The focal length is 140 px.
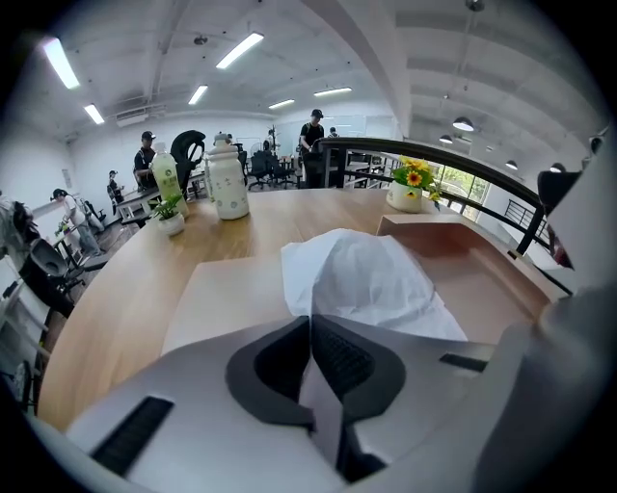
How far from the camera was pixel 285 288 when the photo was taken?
0.162m

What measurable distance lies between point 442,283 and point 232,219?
41.6cm

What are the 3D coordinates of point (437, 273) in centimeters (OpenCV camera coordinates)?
(19.5, 4.2, 18.0)

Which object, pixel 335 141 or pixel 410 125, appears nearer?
pixel 335 141

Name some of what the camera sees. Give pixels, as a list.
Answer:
- sheet (371, 280)

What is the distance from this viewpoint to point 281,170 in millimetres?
3682

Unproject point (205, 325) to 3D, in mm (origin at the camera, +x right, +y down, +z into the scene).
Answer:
(-104, 80, 117)

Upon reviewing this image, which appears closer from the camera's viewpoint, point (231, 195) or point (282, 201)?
point (231, 195)

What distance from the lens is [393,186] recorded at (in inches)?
15.68

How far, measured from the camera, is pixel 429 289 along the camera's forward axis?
0.146 m

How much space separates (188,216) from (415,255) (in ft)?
1.805

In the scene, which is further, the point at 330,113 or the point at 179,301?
the point at 330,113

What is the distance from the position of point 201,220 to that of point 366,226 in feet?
1.310

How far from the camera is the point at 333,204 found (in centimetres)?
40.8

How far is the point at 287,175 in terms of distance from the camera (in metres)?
3.844

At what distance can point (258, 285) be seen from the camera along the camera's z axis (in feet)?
0.543

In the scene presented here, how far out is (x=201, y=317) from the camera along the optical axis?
0.124 meters

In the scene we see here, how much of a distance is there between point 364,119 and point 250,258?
5.762m
